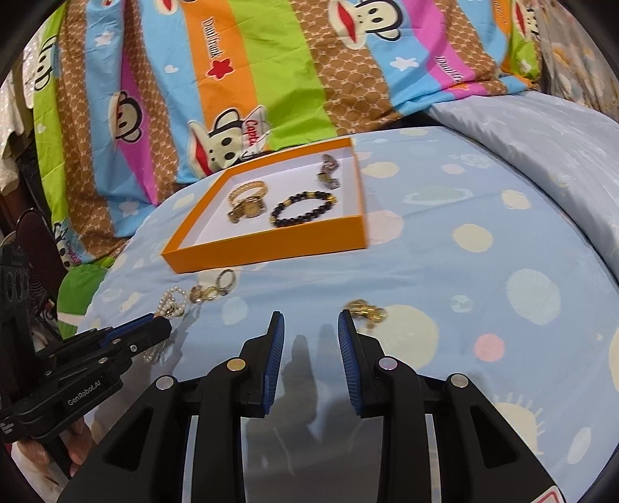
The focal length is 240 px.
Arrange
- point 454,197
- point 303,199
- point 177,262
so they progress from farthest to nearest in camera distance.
1. point 303,199
2. point 177,262
3. point 454,197

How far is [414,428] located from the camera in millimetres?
48

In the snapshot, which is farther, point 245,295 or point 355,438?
point 245,295

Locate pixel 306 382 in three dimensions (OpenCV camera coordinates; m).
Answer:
(-0.002, 0.070, 0.125)

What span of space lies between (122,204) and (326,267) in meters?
0.66

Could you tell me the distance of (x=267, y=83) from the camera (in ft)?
1.39

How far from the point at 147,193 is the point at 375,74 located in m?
0.67

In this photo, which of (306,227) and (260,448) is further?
(306,227)

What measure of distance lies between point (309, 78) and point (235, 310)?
503mm

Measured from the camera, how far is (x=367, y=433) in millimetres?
95

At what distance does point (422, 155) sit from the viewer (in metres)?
0.28

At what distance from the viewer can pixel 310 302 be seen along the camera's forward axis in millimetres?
165

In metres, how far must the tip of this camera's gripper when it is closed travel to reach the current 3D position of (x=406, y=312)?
0.06

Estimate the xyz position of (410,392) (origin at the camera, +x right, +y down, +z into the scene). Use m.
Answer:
(0.031, 0.041, 0.061)

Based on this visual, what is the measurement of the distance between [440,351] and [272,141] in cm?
50.0

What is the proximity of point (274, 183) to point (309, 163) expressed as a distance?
6.3 centimetres

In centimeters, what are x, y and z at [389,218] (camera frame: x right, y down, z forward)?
(7.0, -3.7, 20.4)

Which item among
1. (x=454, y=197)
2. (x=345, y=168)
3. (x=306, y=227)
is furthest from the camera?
(x=345, y=168)

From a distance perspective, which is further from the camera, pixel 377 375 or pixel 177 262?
pixel 177 262

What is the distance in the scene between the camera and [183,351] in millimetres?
164

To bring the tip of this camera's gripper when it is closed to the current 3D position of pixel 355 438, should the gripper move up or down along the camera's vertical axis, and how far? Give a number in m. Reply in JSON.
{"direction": "down", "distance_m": 0.053}

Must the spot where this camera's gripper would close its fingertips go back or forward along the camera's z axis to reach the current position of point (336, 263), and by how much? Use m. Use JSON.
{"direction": "forward", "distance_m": 0.054}

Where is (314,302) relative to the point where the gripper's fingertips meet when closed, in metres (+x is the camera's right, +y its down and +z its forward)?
(0.001, -0.007, 0.035)

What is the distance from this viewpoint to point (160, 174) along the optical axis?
525mm

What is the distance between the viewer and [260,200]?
26.8cm

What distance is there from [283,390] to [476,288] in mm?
137

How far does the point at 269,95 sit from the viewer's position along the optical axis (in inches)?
16.96
